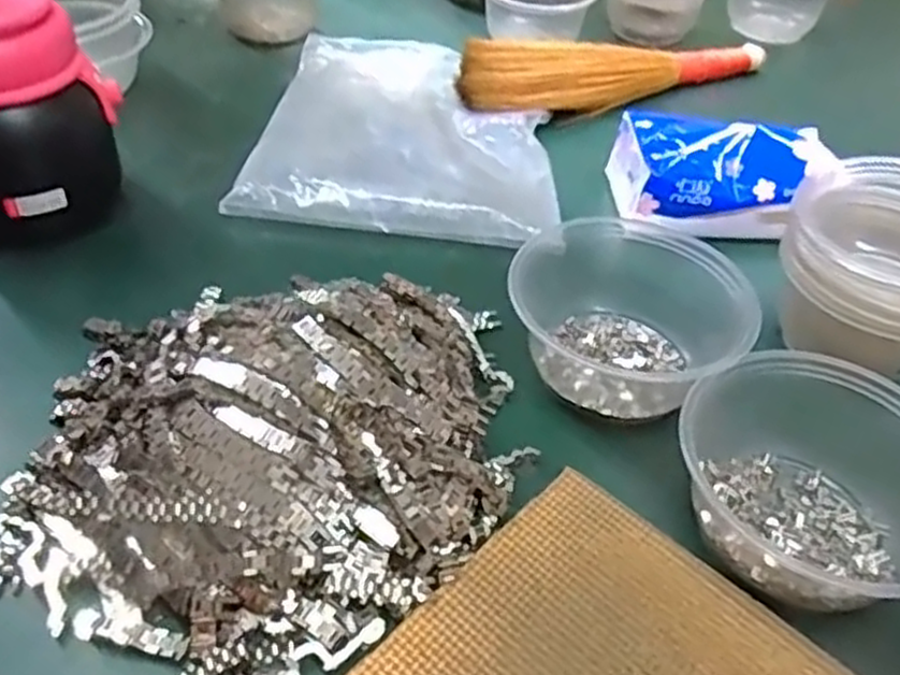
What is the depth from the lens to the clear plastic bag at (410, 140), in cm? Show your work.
Edge pixels: (233, 181), (559, 217)
Real span across the line of sight ~ 26.3 cm
Span in the image = sqrt((559 - 233)**2 + (217 - 181)**2) = 328 px
Focal length ~ 810 px
Depth = focal length * real span / span in the image = 810 * 26.3 / 328 = 64.9 cm
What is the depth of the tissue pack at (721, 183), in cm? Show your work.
Edge pixels: (614, 141), (835, 164)
Real span across the line of sight ~ 15.8 cm
Span in the image = sqrt((835 - 614)**2 + (164 - 141)**2) = 222 px
Depth = focal length * real span / span in the image = 810 * 15.8 / 222 = 57.6 cm
